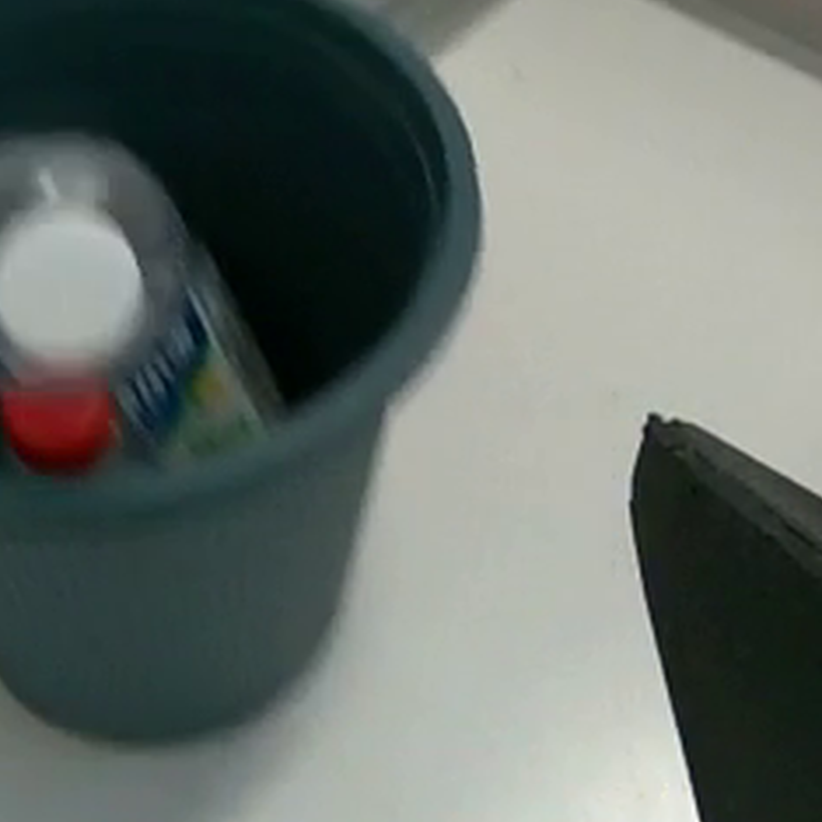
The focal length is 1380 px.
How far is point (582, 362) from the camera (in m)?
0.672
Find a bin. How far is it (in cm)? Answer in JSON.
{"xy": [120, 613], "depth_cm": 43.1}
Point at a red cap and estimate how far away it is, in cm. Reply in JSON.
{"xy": [50, 431], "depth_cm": 37.7}
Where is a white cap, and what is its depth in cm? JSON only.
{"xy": [75, 285], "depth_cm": 28.7}
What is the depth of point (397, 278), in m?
0.470
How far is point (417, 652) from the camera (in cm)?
57.4
